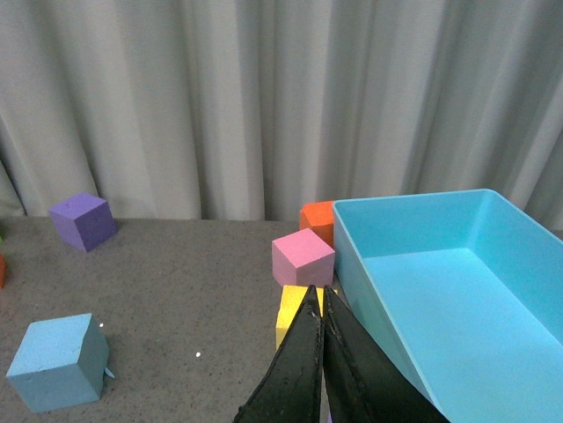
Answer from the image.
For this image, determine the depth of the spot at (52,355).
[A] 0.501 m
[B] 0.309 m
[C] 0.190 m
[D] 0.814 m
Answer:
B
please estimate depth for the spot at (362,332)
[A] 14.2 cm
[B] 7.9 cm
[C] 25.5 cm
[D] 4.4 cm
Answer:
B
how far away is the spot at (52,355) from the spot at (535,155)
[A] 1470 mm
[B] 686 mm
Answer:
B
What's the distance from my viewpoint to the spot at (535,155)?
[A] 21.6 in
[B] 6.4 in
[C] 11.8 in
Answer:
A
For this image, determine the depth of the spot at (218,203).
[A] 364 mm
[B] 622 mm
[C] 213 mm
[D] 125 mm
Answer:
B
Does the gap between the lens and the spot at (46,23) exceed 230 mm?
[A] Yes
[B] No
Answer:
A
